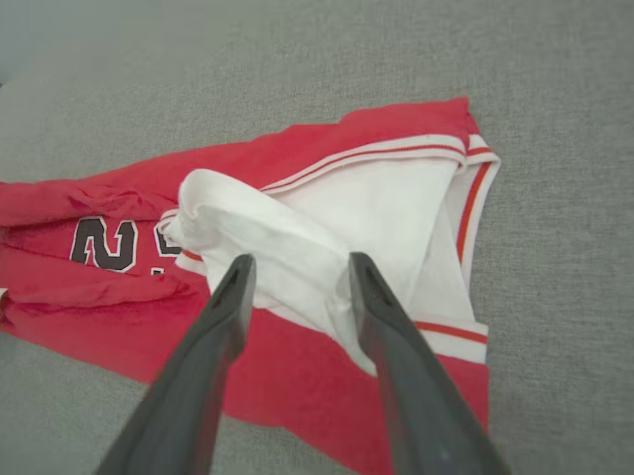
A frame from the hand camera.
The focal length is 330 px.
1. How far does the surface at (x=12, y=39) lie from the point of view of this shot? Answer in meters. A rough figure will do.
0.73
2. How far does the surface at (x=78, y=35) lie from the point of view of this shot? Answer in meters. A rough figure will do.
0.37
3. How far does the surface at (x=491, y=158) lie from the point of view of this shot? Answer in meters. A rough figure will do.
0.16
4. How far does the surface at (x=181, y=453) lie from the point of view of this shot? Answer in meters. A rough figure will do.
0.05
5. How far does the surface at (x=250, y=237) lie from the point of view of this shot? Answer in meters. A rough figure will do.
0.14
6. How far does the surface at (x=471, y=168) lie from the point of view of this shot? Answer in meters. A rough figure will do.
0.16
